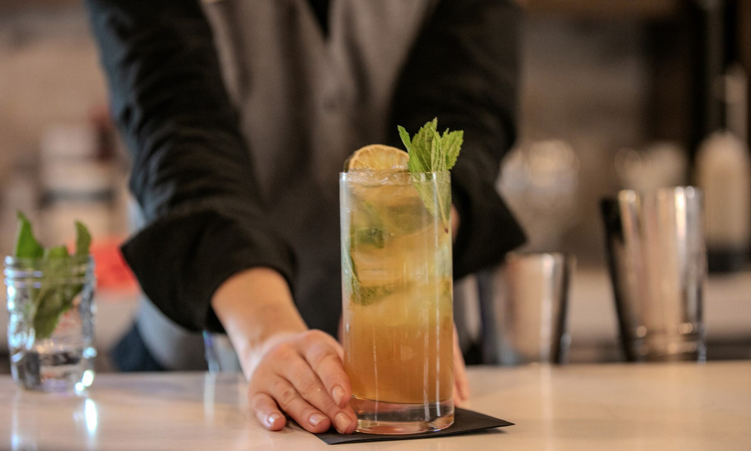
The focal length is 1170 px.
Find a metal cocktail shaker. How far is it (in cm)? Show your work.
Position in the image: (658, 272)
Opposite edges: (652, 192), (665, 359)
Span in pixels = √((665 − 652)² + (359 − 192)²) = 168 px
Real span ≈ 15.3 cm
Distance from the camera = focal length × real span ÷ span in pixels = 1170 × 15.3 ÷ 168 = 106.6 cm
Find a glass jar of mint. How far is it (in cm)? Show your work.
Position in the image: (50, 321)
Opposite edges: (47, 253), (55, 390)
Span in pixels = √((55 − 47)² + (390 − 253)²) = 137 px
Real span ≈ 11.4 cm
Distance from the camera = focal length × real span ÷ span in pixels = 1170 × 11.4 ÷ 137 = 97.4 cm
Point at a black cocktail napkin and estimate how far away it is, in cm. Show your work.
Position in the image: (458, 427)
Opposite edges: (318, 437), (511, 422)
Span in pixels = √((511 − 318)² + (437 − 422)²) = 194 px
Real span ≈ 13.5 cm
Distance from the camera = focal length × real span ÷ span in pixels = 1170 × 13.5 ÷ 194 = 81.4 cm
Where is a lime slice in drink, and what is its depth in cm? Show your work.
Position in the image: (378, 158)
Opposite edges: (344, 162), (408, 158)
Span in pixels = √((408 − 344)² + (162 − 158)²) = 64 px
Real span ≈ 4.5 cm
Distance from the camera = focal length × real span ÷ span in pixels = 1170 × 4.5 ÷ 64 = 82.3 cm
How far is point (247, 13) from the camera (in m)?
1.34
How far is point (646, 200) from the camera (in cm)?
106.2
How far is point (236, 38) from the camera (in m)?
1.34
